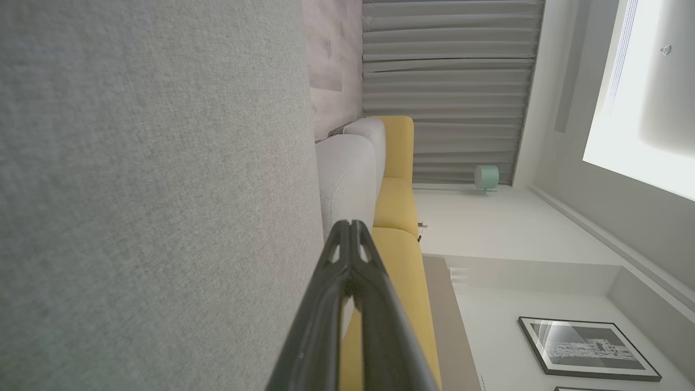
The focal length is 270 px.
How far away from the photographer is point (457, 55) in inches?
121.36

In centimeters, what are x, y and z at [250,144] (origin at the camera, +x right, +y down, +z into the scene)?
(-7.0, -4.5, 18.9)

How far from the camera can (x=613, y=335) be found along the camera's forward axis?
60.64 inches

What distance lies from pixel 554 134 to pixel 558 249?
67.79 inches

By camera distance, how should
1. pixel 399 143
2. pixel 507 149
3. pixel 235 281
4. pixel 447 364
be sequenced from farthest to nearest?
pixel 507 149, pixel 399 143, pixel 447 364, pixel 235 281

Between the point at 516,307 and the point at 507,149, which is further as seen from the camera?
the point at 507,149

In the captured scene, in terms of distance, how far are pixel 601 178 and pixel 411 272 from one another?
227.7cm

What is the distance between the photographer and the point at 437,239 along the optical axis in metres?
2.22

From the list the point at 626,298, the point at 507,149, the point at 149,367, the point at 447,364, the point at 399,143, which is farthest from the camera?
the point at 507,149

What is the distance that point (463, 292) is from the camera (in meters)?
1.97

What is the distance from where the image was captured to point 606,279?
184.1 cm

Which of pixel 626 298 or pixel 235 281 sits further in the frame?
pixel 626 298

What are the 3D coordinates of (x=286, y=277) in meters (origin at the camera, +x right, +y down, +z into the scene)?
(-0.059, 0.068, 0.256)

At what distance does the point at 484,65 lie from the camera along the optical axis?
308.3cm

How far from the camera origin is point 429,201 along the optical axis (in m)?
3.06

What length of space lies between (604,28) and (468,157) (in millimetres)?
1736

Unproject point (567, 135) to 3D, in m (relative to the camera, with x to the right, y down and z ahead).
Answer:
(2.382, -0.781, 2.792)

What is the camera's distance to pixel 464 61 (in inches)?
121.99

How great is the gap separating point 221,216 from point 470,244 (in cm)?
226.8

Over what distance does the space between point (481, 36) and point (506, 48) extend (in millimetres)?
326

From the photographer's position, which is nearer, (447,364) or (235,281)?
(235,281)

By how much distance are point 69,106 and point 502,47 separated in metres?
3.90

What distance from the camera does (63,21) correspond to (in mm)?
79
